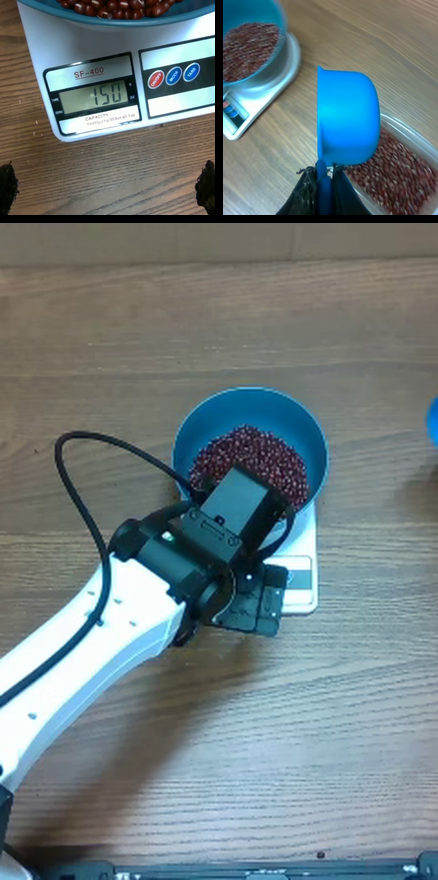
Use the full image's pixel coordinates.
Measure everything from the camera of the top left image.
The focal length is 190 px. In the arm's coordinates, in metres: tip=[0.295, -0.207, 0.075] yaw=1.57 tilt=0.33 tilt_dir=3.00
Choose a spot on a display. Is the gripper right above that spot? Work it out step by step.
Display: at (93, 96)
Going straight down, the gripper lands at: (106, 137)
Gap right in the picture ≈ -0.011 m
Gap up in the picture ≈ 0.035 m
Picture right, in the arm's axes = (cos(yaw), sin(yaw)) = (cos(1.57), sin(1.57)) = (0.001, 1.000)
Picture up, in the arm's axes = (-sin(yaw), cos(yaw)) = (-1.000, 0.001)
Move = gap right × picture right + gap up × picture up = -0.011 × (0.001, 1.000) + 0.035 × (-1.000, 0.001) = (-0.035, -0.011) m
New position = tip + move = (0.295, -0.207) + (-0.035, -0.011) = (0.260, -0.218) m
Distance to move = √((-0.035)² + (-0.011)²) = 0.037 m
Lined up (within 0.02 m)? 0.037 ≥ 0.02, so no
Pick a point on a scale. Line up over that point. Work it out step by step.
Scale: at (99, 48)
Going straight down, the gripper lands at: (106, 137)
Gap right in the picture ≈ -0.006 m
Gap up in the picture ≈ 0.071 m
Picture right, in the arm's axes = (cos(yaw), sin(yaw)) = (cos(1.57), sin(1.57)) = (0.001, 1.000)
Picture up, in the arm's axes = (-sin(yaw), cos(yaw)) = (-1.000, 0.001)
Move = gap right × picture right + gap up × picture up = -0.006 × (0.001, 1.000) + 0.071 × (-1.000, 0.001) = (-0.071, -0.006) m
New position = tip + move = (0.295, -0.207) + (-0.071, -0.006) = (0.224, -0.213) m
Distance to move = √((-0.071)² + (-0.006)²) = 0.071 m
Lined up already (within 0.02 m)? 0.071 ≥ 0.02, so no
